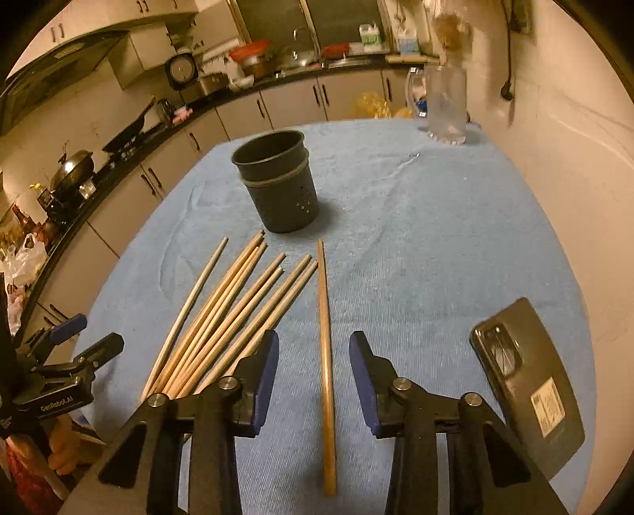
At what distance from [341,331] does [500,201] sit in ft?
0.89

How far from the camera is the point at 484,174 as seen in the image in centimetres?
27.7

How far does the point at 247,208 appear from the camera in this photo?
33.8cm

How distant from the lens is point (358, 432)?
14.3 cm

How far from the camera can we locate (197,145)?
1216 millimetres

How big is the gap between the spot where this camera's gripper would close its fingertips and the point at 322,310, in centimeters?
7.7

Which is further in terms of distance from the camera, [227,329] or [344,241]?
[344,241]

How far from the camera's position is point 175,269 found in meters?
0.30

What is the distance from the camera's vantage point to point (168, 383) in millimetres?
188

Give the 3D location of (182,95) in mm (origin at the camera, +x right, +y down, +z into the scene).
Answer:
(-912, -1254, 1185)

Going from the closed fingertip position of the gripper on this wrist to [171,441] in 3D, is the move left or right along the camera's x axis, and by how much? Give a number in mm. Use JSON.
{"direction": "left", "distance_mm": 45}

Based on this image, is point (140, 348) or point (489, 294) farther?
point (140, 348)

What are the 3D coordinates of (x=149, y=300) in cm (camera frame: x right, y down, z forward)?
(-21.9, 3.6, 27.4)

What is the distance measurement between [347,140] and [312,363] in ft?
1.33

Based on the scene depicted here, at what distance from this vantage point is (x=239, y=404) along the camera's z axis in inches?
2.73

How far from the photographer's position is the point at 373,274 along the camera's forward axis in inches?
8.74

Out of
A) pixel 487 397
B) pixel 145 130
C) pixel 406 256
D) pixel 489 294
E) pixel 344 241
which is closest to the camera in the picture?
pixel 487 397

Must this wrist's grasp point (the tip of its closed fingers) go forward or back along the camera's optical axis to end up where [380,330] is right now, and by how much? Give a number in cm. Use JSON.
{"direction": "forward", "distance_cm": 5.9}

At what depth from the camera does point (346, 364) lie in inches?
6.99

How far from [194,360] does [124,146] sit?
1.43 metres

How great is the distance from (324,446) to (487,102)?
93.8 centimetres

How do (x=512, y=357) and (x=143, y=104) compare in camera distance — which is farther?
(x=143, y=104)

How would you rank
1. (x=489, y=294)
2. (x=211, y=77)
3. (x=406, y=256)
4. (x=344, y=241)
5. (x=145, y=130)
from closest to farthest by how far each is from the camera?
(x=489, y=294) < (x=406, y=256) < (x=344, y=241) < (x=211, y=77) < (x=145, y=130)

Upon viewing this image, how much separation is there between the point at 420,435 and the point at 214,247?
307 millimetres

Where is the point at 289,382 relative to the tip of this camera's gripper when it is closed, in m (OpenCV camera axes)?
(-0.018, 0.049, 0.049)

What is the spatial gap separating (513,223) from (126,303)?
53.2 centimetres

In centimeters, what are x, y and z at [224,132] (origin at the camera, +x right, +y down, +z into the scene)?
(-61.2, -99.9, 142.9)
